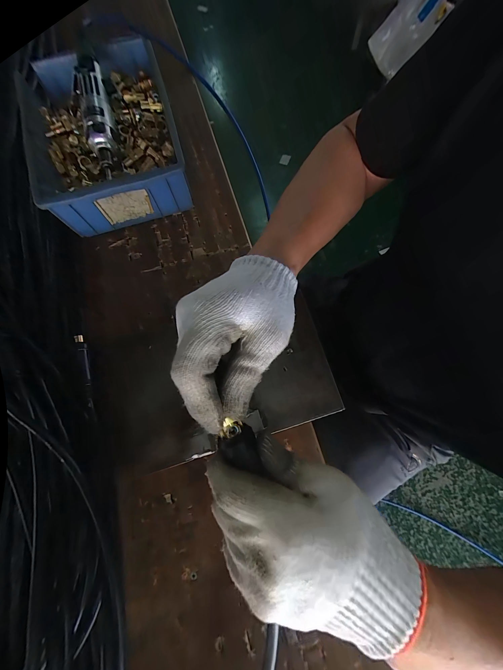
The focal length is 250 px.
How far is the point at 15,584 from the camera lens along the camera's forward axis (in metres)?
0.274

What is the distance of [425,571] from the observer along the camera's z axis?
15.8 cm

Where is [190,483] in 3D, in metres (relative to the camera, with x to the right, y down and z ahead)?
(-0.075, 0.184, 0.308)

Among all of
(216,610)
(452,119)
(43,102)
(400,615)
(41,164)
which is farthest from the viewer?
(43,102)

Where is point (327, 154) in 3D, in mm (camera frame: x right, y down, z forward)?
(89, -211, 289)

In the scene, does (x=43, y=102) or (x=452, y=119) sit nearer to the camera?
(x=452, y=119)

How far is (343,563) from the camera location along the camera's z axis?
0.461ft

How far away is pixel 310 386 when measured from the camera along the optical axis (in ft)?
1.054

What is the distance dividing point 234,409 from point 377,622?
14.4cm

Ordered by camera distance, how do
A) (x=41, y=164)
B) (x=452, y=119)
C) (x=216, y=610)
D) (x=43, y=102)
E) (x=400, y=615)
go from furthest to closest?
1. (x=43, y=102)
2. (x=41, y=164)
3. (x=216, y=610)
4. (x=452, y=119)
5. (x=400, y=615)

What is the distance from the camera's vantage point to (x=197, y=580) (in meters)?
0.283

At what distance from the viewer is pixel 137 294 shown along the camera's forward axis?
37.7 cm

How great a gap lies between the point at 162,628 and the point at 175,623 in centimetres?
1.5

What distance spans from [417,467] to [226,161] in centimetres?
106.3

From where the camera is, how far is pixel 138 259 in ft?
1.284

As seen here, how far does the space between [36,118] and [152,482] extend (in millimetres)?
535

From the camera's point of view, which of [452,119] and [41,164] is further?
[41,164]

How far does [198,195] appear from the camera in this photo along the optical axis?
0.412 metres

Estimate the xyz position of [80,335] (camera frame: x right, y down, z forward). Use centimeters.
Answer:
(-23.2, 0.1, 33.7)

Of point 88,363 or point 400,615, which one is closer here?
point 400,615

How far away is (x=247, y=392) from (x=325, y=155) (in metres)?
0.287

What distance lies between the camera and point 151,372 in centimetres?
32.3

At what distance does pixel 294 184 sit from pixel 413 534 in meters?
1.264
